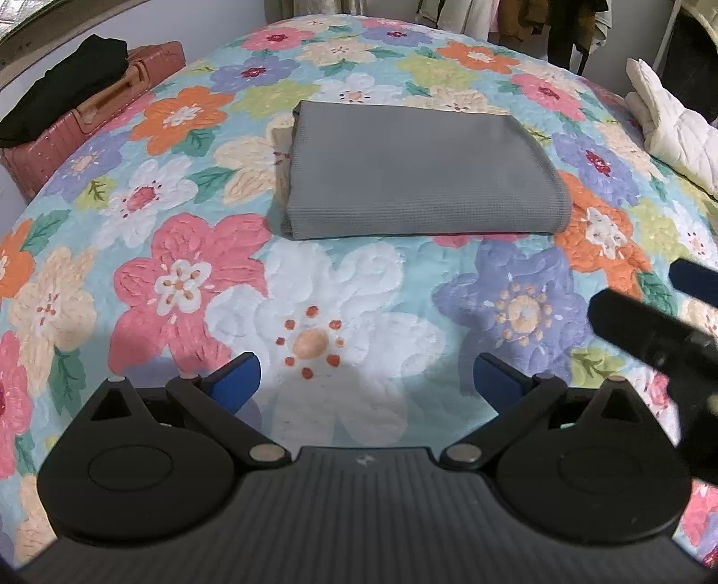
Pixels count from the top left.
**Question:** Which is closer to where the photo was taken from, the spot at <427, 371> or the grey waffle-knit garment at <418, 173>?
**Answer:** The spot at <427, 371> sits closer.

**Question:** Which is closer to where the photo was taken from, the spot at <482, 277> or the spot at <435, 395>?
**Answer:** The spot at <435, 395> sits closer.

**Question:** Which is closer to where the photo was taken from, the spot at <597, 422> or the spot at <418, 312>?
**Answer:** The spot at <597, 422> sits closer.

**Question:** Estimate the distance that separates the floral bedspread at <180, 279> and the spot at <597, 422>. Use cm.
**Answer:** My estimate is 26.4 centimeters.

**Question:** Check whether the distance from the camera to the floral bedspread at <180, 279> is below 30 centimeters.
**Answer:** yep

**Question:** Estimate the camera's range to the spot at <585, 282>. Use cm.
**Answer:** About 24.7 centimeters from the camera.

